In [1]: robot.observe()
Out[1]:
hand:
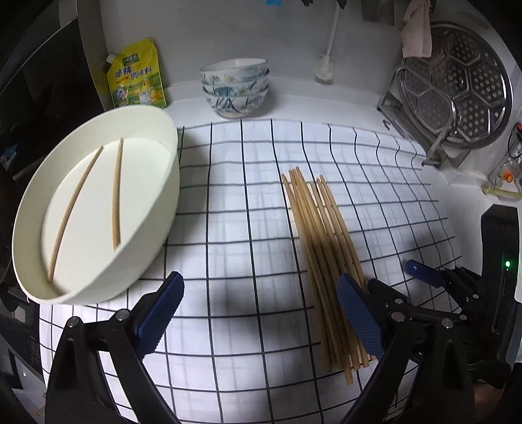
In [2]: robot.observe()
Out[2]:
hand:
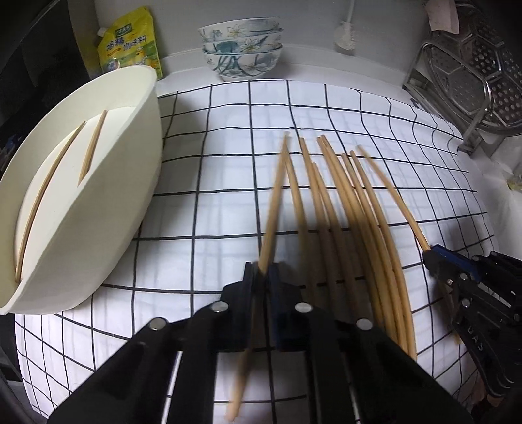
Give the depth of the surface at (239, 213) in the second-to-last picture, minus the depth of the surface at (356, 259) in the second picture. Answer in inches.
3.8
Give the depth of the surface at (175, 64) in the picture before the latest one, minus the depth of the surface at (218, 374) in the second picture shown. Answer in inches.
7.9
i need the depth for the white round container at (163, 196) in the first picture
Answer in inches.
6.0
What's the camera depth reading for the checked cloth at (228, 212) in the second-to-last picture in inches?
9.0
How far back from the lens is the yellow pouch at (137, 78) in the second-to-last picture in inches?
11.0
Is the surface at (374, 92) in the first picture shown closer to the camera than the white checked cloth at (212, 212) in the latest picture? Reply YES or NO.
NO
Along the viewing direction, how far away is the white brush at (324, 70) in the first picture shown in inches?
13.1
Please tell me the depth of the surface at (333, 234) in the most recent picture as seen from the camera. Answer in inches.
5.5
